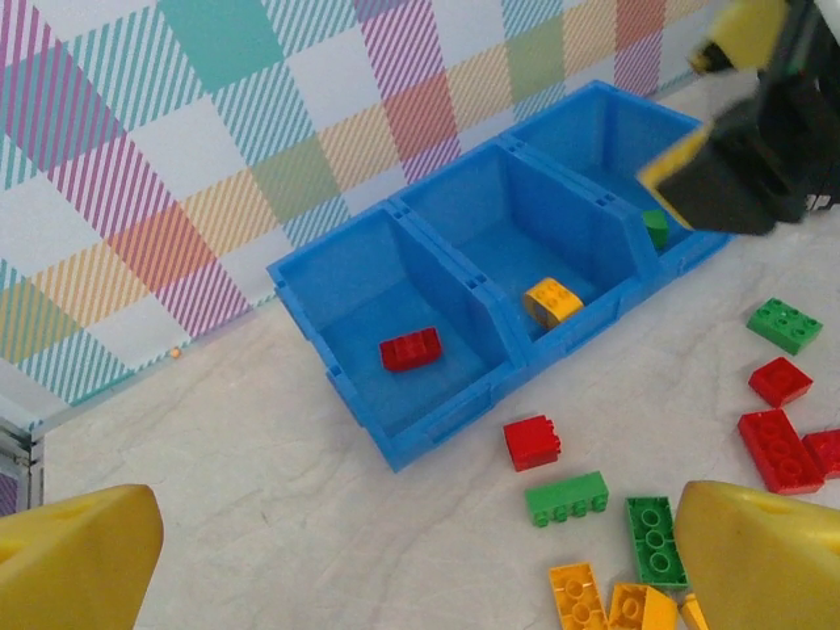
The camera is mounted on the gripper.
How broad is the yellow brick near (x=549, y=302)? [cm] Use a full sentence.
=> In reality, the yellow brick near (x=549, y=302) is 4.6 cm wide.
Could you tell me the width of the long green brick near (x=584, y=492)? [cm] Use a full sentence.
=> The long green brick near (x=584, y=492) is roughly 2.8 cm across.
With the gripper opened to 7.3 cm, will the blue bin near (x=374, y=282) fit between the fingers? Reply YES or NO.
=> NO
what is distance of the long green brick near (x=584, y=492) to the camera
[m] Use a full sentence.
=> The long green brick near (x=584, y=492) sits 0.406 m from the camera.
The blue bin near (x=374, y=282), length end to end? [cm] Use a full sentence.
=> The overall length of the blue bin near (x=374, y=282) works out to 24.8 cm.
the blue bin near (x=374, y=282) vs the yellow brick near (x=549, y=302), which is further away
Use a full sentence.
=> In this photo, of the blue bin near (x=374, y=282) and the yellow brick near (x=549, y=302), the more distant one is the blue bin.
